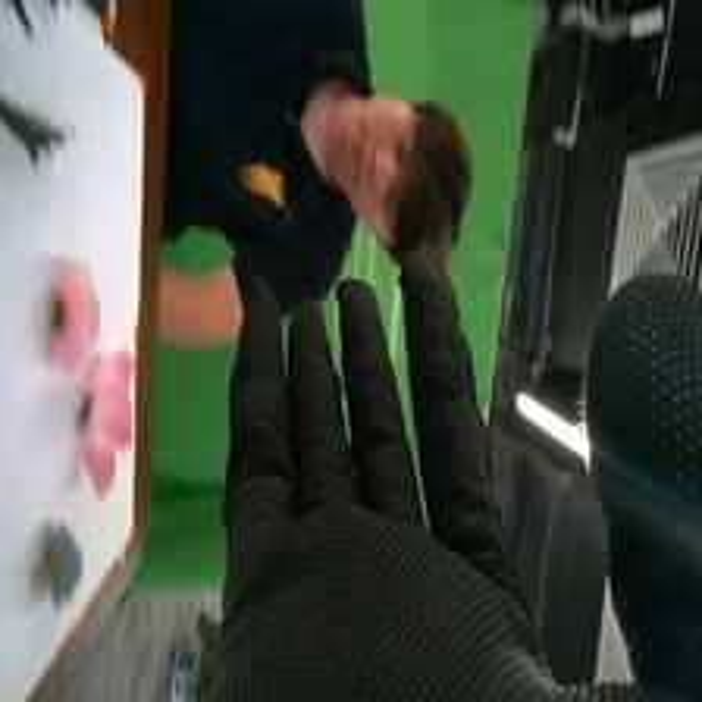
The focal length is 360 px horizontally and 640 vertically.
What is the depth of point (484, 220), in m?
1.477
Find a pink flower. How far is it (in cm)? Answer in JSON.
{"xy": [104, 415], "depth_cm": 30.1}
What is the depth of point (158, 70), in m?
0.410
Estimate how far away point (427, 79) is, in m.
1.415
